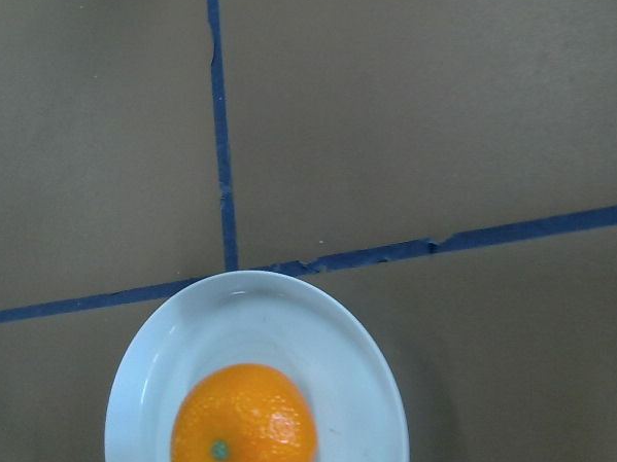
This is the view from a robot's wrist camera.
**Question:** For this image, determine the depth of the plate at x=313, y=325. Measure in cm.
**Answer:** 27.8

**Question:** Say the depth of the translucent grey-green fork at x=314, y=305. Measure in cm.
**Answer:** no translucent grey-green fork visible

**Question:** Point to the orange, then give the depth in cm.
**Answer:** x=244, y=422, 24.2 cm

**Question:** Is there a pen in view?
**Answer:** no

